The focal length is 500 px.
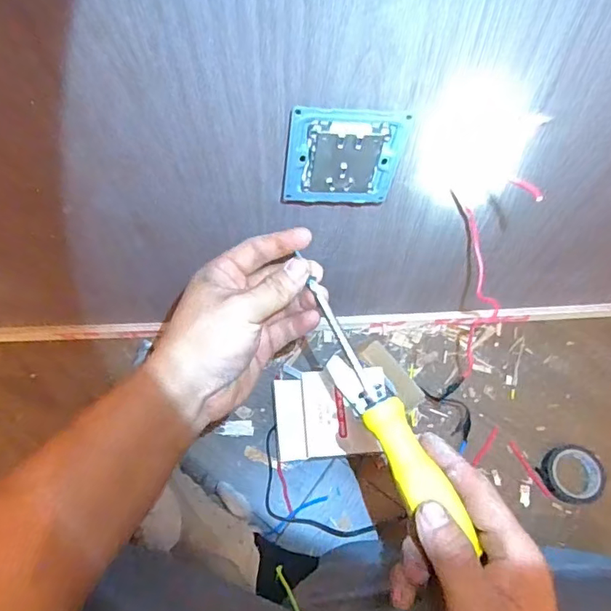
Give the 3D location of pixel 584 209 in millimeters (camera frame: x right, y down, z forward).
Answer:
(262, -90, 465)

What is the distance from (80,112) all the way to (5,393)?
0.44 m

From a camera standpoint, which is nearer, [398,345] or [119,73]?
[119,73]

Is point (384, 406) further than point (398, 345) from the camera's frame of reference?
No

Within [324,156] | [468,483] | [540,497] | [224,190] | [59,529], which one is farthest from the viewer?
[540,497]

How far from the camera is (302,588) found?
0.44m

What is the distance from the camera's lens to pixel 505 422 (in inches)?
23.83

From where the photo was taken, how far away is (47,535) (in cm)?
26.6

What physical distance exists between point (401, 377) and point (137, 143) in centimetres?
39.9

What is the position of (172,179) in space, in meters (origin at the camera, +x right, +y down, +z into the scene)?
(-0.105, -0.100, 0.392)

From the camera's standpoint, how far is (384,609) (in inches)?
16.66

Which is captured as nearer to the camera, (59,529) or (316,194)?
(59,529)

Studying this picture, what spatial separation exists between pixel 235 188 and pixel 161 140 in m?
0.07

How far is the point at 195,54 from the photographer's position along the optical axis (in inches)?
11.61

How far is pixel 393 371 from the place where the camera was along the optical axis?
0.61 meters

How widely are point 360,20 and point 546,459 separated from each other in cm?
51.9

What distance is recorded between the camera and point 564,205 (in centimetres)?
45.6

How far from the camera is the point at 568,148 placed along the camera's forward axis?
38.3 centimetres

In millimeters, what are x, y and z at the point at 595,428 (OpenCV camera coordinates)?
(358, 152, 613)

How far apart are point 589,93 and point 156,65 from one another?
285mm

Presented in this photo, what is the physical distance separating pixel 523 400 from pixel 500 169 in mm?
334

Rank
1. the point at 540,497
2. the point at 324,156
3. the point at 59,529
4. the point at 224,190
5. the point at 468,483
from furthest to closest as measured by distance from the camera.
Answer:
the point at 540,497, the point at 224,190, the point at 324,156, the point at 468,483, the point at 59,529

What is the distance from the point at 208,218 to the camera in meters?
0.44
